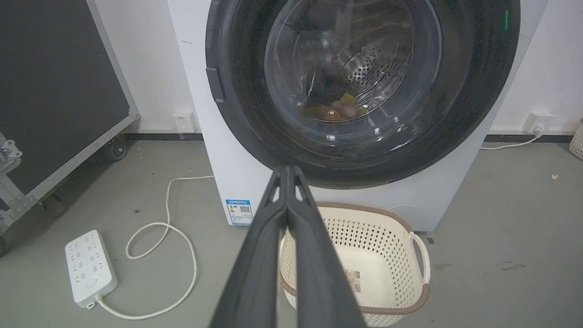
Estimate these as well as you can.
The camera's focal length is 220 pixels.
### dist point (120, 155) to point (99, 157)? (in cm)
11.2 centimeters

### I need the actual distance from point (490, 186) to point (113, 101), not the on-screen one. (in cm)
158.9 centimeters

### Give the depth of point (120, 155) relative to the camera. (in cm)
107.6 centimeters

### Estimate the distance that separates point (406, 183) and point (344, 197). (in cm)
15.4 centimeters

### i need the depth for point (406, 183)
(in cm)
53.8 centimeters

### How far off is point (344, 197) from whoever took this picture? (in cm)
58.1 centimeters

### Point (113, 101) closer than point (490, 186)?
no

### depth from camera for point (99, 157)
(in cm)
107.0 centimeters

